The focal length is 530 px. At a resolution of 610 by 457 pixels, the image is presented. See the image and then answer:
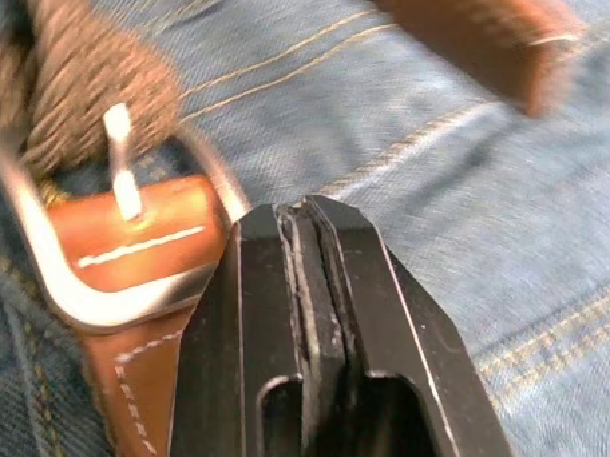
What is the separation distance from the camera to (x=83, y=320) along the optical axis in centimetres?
8.3

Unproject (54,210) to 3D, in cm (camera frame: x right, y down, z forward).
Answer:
(-4.4, -0.3, 8.8)

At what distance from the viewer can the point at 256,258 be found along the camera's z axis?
7.5 cm

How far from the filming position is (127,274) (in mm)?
88

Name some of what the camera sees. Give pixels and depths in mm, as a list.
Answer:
- buckle (47,266): 84 mm

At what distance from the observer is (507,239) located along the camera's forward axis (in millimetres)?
136

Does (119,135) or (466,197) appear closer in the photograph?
(119,135)

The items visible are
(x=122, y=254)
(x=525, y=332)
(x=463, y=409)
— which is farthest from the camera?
(x=525, y=332)

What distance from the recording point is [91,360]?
0.085 metres

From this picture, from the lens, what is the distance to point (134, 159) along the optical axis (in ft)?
0.333

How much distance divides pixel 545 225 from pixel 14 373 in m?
0.128

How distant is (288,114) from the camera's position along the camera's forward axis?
13.4 centimetres

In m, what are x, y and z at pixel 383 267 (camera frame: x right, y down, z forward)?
(0.010, 0.005, 0.073)

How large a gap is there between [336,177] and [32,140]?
69mm

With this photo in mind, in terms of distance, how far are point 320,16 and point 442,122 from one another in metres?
0.046

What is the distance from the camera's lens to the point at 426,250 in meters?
0.128

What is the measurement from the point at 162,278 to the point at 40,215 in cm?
2.4

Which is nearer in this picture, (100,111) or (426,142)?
(100,111)
